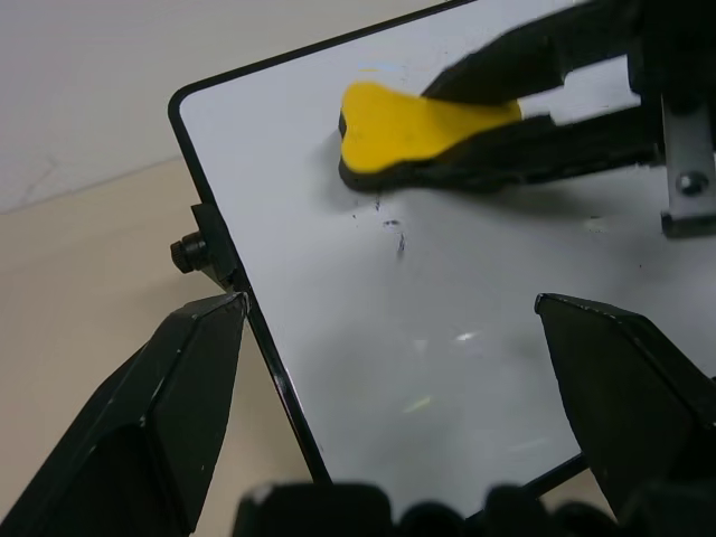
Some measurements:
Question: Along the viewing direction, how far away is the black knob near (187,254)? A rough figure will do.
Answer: 6 in

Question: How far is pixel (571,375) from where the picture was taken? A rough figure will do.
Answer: 4 in

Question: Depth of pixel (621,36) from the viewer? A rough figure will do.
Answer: 5 in

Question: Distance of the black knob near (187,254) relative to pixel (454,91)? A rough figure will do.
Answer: 4 in

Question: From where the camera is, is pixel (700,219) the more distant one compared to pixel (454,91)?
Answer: no

